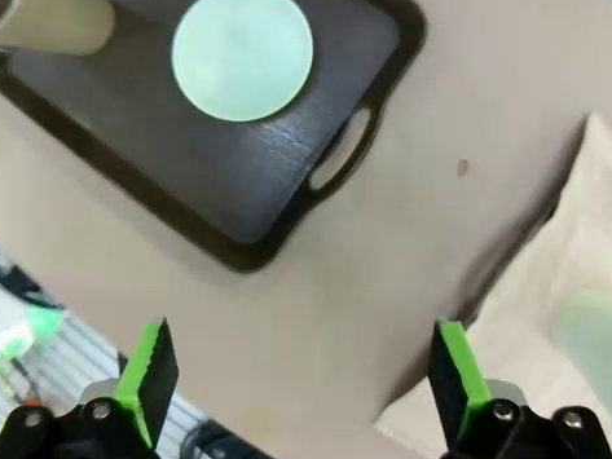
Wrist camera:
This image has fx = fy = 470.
[INFO] point 483,215 distance from viewpoint (centimeters): 41.4
[INFO] point 516,419 compared to point 238,105, nearer: point 516,419
[INFO] lens-to-point 427,168 distance (centimeters): 41.2
[INFO] sensor-to-point 410,446 distance (centimeters): 45.7
[INFO] estimated 3D distance, point 421,177 to point 410,446 (centimeters): 28.2
[INFO] est. distance point 406,96 to point 427,168 (centimeters): 6.8
[INFO] estimated depth of point 421,177 (centimeters): 41.4
[INFO] camera-to-point 406,96 distance (centimeters): 40.3
